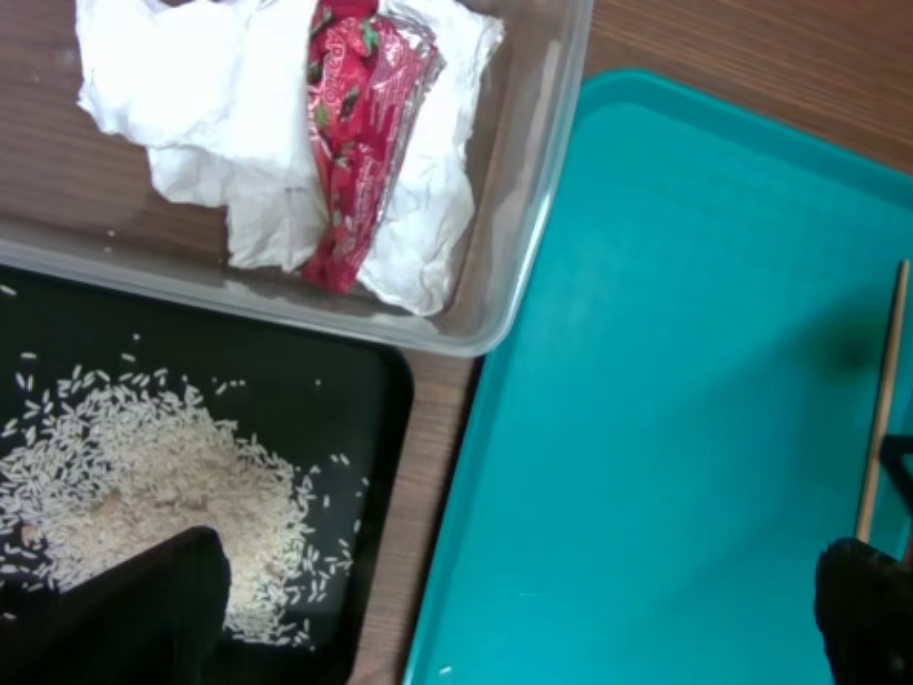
The wooden chopstick vs. the black tray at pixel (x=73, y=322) — which is nearer the gripper?
the black tray

